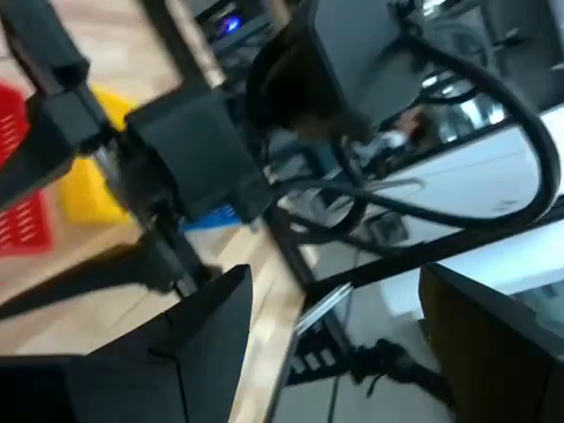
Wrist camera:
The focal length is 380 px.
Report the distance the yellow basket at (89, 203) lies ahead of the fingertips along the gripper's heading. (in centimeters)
27 cm ahead.

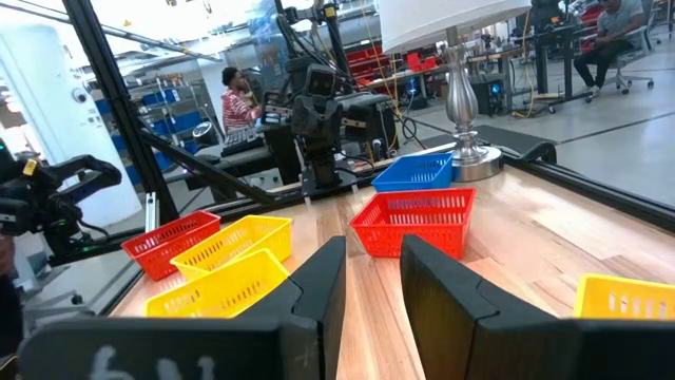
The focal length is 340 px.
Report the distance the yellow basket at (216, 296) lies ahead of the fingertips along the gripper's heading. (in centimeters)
25 cm ahead.

